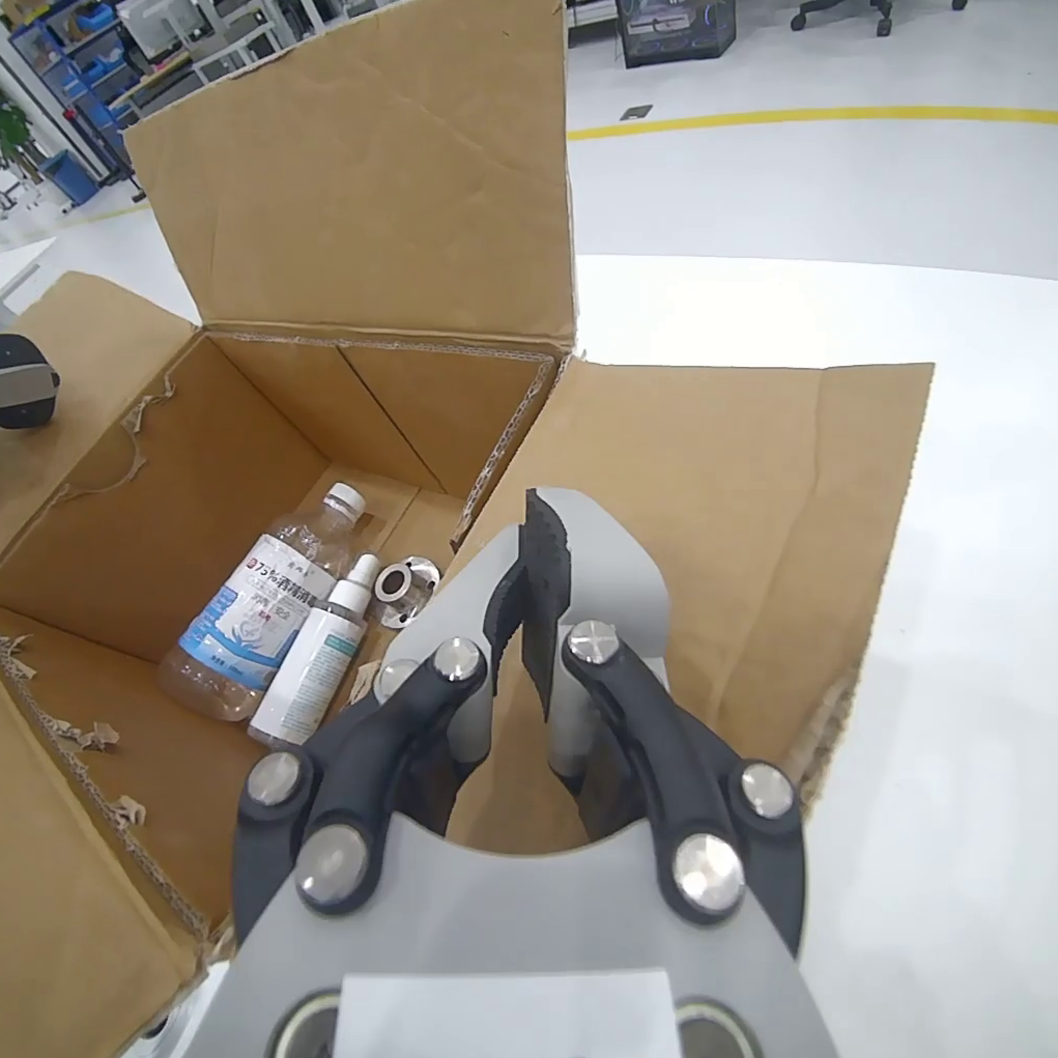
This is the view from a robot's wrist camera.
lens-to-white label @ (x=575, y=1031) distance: 45 millimeters
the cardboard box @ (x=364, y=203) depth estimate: 214 millimeters
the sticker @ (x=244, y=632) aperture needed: 58 millimeters
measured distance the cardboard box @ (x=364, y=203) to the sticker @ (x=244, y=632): 260 millimeters
